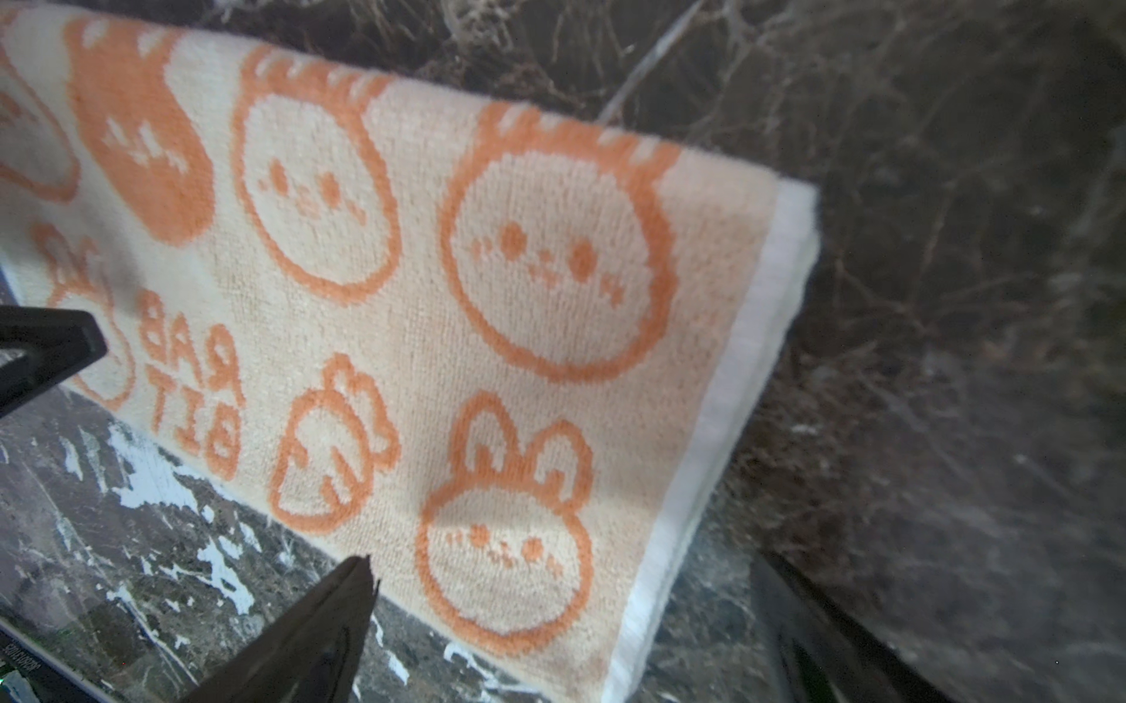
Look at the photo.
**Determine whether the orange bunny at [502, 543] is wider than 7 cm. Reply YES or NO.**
NO

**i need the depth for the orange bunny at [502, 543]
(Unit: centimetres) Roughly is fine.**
10 cm

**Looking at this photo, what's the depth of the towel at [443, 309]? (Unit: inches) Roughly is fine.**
3 in

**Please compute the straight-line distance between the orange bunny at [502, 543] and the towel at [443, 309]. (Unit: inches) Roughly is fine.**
2 in

